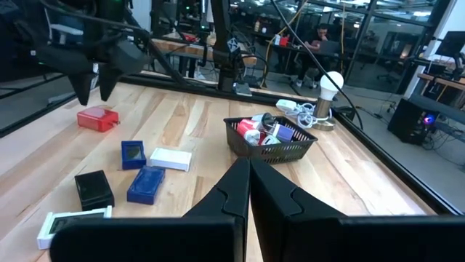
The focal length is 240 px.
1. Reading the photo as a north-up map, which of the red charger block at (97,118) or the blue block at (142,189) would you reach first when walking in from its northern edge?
the red charger block
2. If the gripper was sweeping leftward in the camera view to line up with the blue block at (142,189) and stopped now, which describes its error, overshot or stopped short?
stopped short
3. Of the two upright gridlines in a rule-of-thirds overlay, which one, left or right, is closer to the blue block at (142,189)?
left
